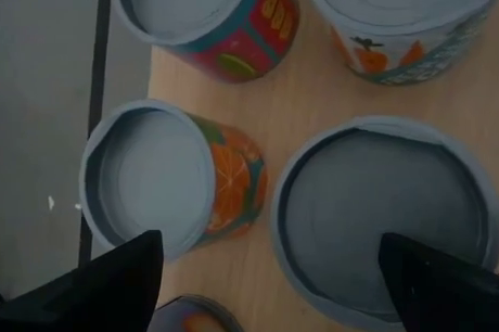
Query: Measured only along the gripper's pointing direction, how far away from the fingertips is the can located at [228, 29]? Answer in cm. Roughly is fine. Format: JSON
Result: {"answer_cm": 4}
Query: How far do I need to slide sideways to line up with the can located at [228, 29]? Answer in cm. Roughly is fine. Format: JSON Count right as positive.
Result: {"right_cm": -2}
